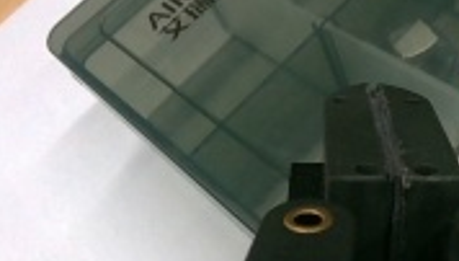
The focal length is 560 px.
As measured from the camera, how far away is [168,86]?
0.686ft

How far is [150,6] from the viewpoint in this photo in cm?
19.0

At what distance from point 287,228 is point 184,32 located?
139 mm

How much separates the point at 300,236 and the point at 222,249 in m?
0.099

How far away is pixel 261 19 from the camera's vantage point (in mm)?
174

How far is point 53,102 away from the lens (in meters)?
0.236

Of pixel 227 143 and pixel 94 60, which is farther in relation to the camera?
pixel 94 60

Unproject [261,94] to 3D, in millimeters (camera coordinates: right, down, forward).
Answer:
(9, -9, 142)

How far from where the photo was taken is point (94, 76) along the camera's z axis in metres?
0.176

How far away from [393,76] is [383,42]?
0.041 meters

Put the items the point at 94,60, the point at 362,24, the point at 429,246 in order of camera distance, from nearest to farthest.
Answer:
the point at 429,246 → the point at 362,24 → the point at 94,60

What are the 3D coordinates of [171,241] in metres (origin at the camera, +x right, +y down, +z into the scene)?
(-0.017, 0.034, 0.177)

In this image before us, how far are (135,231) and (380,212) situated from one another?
118 mm

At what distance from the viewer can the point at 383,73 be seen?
0.134 meters

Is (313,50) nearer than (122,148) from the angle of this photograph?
Yes

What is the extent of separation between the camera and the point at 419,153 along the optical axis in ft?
0.279

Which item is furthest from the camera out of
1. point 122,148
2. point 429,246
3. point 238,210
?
point 122,148

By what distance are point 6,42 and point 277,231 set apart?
0.743 feet

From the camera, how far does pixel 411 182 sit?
3.07 inches

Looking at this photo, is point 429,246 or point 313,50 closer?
point 429,246

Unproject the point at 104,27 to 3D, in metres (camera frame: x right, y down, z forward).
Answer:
(-0.037, -0.032, 0.184)

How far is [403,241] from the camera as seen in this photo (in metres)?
0.080

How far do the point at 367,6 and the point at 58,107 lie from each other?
134 millimetres
